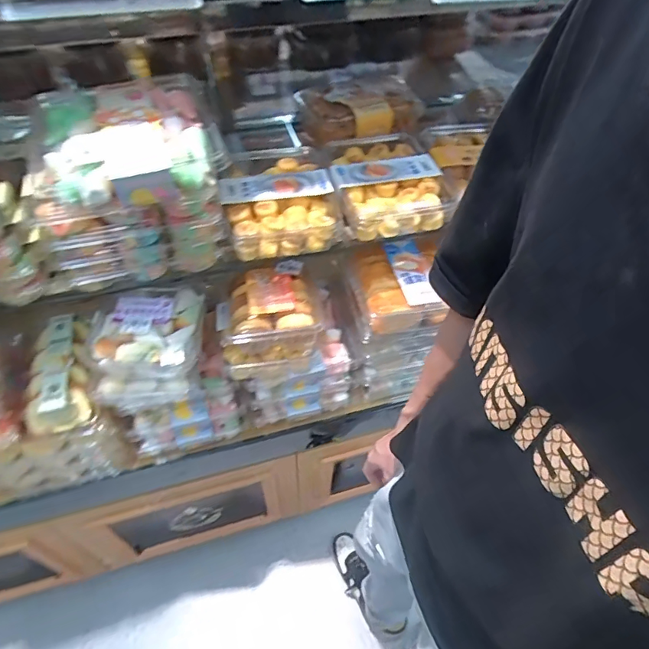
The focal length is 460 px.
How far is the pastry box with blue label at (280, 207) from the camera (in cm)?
69.8
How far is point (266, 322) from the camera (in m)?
0.69
